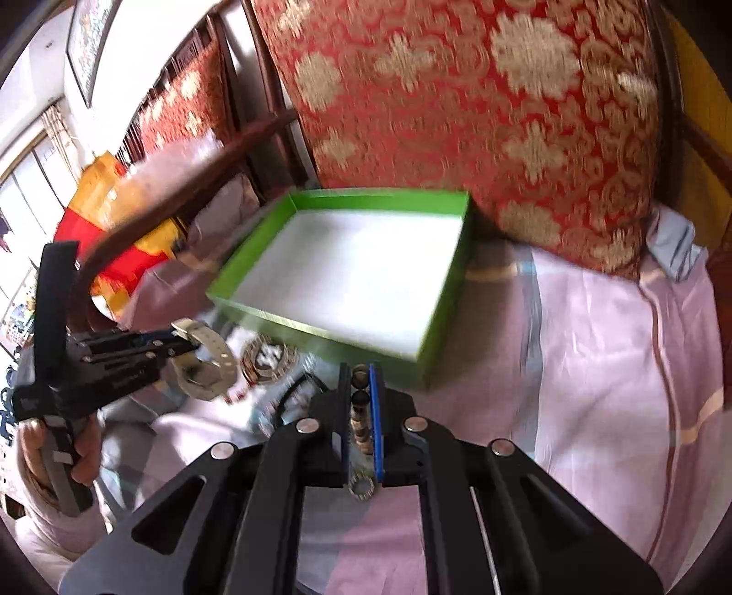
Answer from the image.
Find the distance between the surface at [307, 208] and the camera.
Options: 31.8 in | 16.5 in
16.5 in
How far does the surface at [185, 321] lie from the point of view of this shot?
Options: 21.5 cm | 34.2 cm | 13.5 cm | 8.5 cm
21.5 cm
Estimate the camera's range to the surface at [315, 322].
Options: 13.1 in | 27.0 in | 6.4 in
13.1 in
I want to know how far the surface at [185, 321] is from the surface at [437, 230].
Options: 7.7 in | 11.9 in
11.9 in
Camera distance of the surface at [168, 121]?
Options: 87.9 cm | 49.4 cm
49.4 cm
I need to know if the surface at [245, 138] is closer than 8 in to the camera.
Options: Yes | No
No
